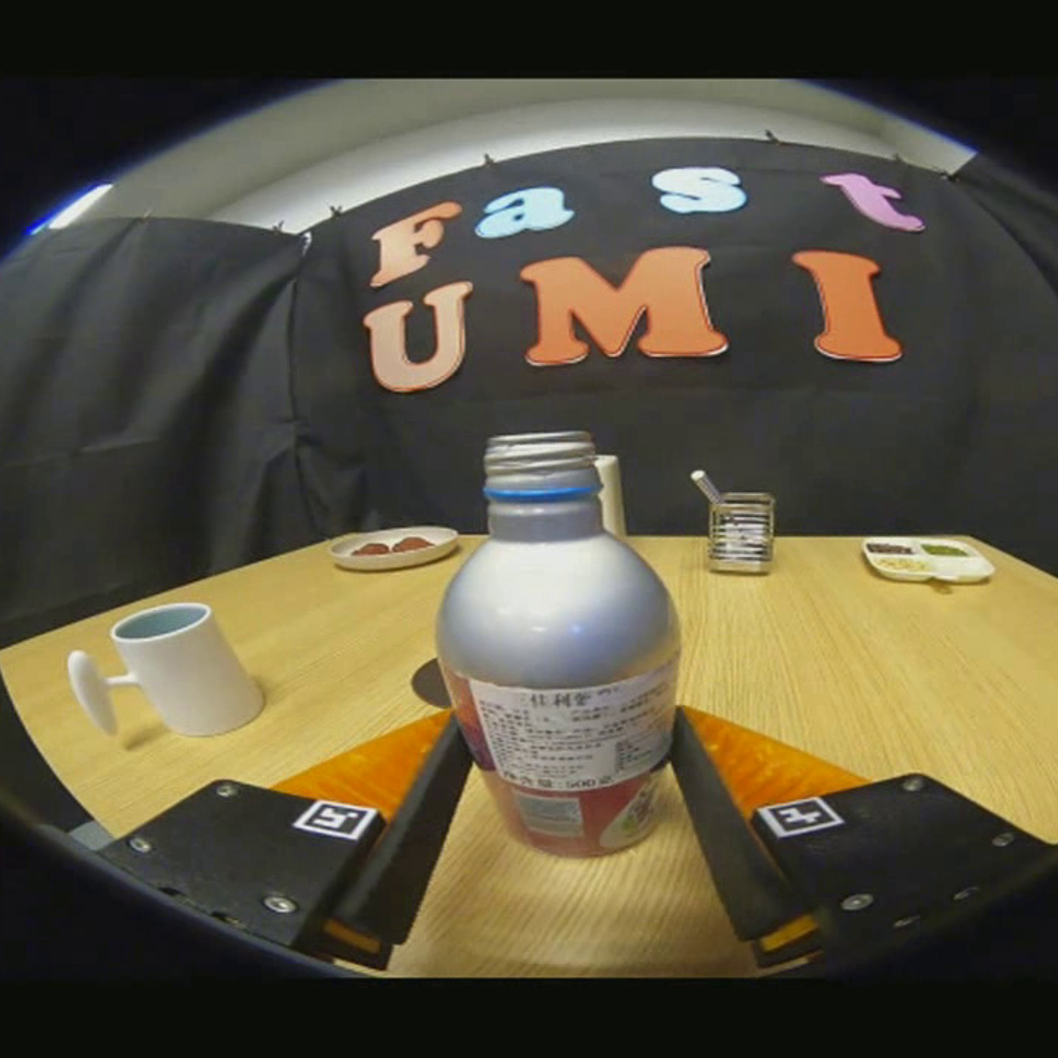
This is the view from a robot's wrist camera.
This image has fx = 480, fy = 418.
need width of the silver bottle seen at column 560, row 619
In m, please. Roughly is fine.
0.06
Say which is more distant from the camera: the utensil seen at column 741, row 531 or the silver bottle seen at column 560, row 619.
utensil
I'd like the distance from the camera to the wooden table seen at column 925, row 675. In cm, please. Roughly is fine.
25
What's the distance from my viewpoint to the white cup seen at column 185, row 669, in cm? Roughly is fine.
22
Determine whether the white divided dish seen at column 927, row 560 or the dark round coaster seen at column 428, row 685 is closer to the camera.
dark round coaster
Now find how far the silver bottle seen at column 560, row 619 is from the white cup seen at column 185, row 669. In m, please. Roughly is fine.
0.26
